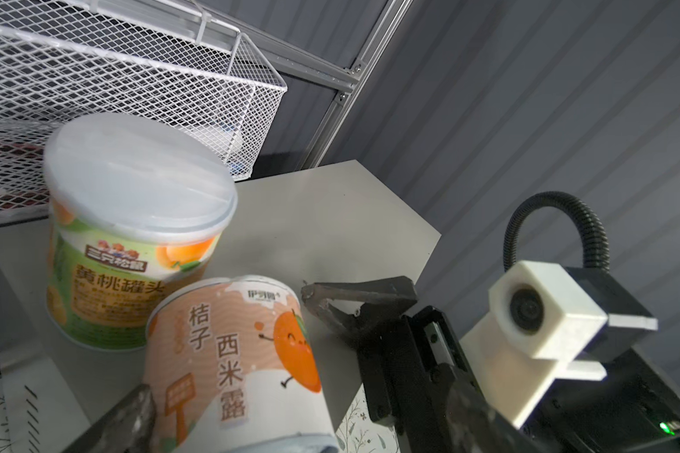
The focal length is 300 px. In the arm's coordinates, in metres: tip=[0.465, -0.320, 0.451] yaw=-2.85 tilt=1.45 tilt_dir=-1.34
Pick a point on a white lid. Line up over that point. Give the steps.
White lid: at (141, 174)
Spot straight below the gripper: (290, 409)
Gap right in the picture ≈ -0.076 m
Gap up in the picture ≈ 0.063 m
Picture right, in the arm's axes = (cos(yaw), sin(yaw)) = (cos(-2.85), sin(-2.85)) = (-0.958, -0.287)
Picture up, in the arm's axes = (-sin(yaw), cos(yaw)) = (0.287, -0.958)
Move = gap right × picture right + gap up × picture up = -0.076 × (-0.958, -0.287) + 0.063 × (0.287, -0.958) = (0.091, -0.039) m
New position = tip + move = (0.465, -0.320) + (0.091, -0.039) = (0.556, -0.359) m
Distance to move = √(0.091² + (-0.039)²) = 0.099 m
Lined up to begin with (within 0.02 m)? 0.099 ≥ 0.02, so no
